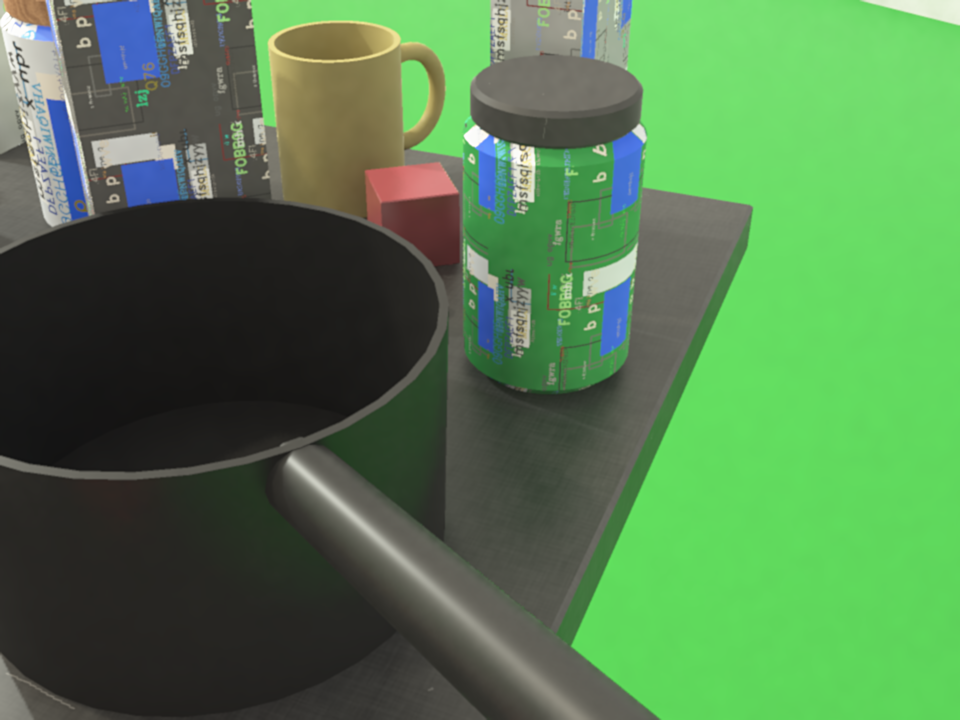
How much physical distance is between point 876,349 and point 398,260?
1758 mm

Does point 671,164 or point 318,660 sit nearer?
point 318,660

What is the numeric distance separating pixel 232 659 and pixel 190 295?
6.57 inches

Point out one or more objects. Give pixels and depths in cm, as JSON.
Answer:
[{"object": "block", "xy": [417, 208], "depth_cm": 57.0}, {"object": "pot", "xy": [214, 544], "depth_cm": 31.4}]

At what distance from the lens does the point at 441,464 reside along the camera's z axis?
384 millimetres

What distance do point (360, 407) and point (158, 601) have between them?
0.159m

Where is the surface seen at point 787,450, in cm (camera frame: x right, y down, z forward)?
(47.4, 13.9, 177.2)

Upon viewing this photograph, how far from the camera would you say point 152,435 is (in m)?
0.464

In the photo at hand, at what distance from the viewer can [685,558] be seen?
1570mm

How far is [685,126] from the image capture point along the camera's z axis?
113.33 inches

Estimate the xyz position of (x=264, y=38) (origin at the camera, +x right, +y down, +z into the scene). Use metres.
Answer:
(-0.647, -0.965, 3.453)

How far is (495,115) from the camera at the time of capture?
43.4 cm

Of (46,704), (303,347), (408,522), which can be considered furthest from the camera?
(303,347)

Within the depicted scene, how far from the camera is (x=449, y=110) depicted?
2.964 meters

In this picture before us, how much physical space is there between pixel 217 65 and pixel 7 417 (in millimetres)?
149

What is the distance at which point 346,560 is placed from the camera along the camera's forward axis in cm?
27.1

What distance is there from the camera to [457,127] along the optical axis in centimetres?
286.8

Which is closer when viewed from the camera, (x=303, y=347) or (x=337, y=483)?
(x=337, y=483)
